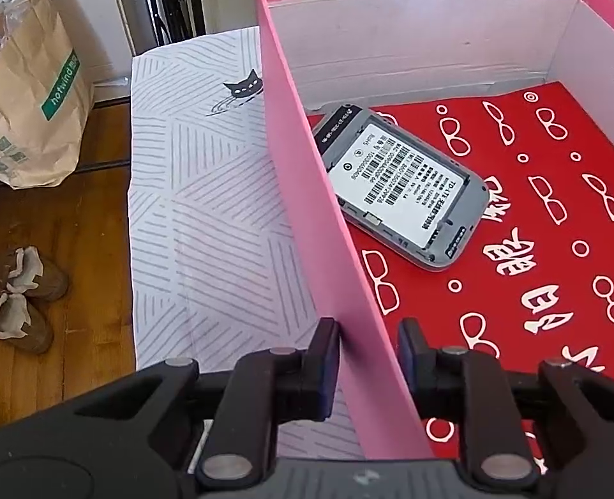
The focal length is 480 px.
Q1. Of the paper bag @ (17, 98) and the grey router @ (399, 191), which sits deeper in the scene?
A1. The paper bag

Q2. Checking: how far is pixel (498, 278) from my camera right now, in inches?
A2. Roughly 9.0 inches

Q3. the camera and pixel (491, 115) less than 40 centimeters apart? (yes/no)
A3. Yes

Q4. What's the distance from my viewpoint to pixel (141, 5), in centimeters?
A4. Roughly 111.7 centimeters

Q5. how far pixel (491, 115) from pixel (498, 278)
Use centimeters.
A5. Roughly 11.4 centimeters

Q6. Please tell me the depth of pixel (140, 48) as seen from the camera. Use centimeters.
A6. Roughly 118.0 centimeters

